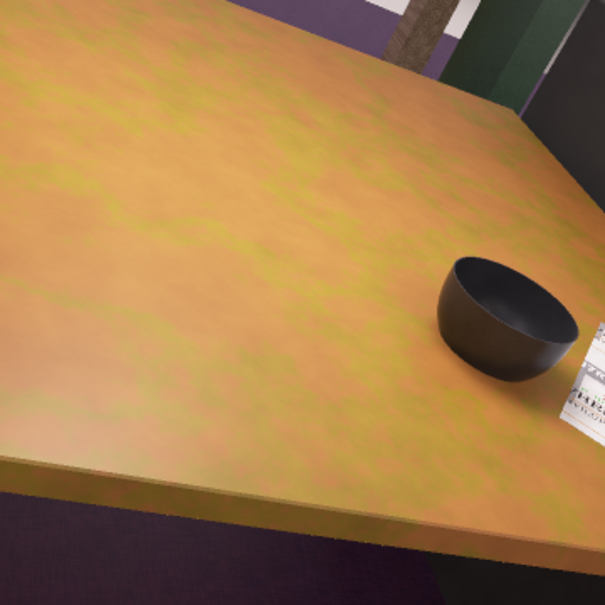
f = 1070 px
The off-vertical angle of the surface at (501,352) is 10 deg.
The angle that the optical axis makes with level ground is 27 deg.
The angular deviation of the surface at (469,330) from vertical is 10 deg.
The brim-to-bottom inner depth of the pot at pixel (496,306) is 2.4 inches.
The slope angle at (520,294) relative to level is 84 deg.
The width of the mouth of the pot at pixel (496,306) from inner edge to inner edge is 5.5 inches.
